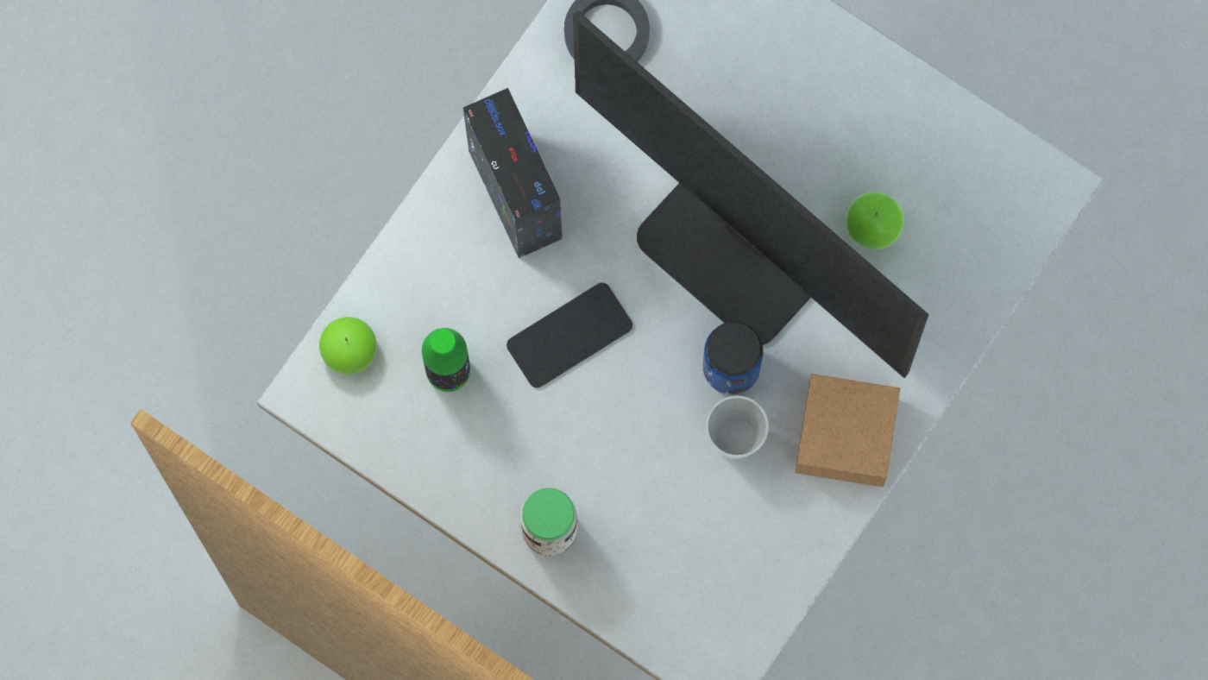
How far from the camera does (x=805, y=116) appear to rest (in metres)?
5.207

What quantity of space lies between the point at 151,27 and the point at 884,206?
148.6 cm

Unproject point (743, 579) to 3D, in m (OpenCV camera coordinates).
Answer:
(0.172, 0.295, 5.083)

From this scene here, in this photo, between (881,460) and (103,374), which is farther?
(103,374)

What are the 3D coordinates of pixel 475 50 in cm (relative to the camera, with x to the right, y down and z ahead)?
(-19.2, -43.1, 614.3)

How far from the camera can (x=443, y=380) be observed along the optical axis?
5.062 m

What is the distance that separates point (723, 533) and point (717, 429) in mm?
130

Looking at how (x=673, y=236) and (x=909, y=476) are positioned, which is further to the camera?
(x=909, y=476)

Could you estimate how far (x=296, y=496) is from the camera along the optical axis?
6001mm

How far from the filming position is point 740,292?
5149mm

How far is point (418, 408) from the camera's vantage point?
5.129 m

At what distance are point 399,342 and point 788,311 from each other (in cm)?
48.5

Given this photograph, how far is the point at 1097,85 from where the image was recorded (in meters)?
6.130

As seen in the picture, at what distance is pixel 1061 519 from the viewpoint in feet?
19.660

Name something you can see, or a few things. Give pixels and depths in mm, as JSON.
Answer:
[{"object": "jar", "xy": [549, 521], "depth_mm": 4986}]

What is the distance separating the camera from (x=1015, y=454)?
601.3 cm

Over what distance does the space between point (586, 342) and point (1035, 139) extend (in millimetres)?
624

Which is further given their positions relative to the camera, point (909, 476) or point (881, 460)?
point (909, 476)
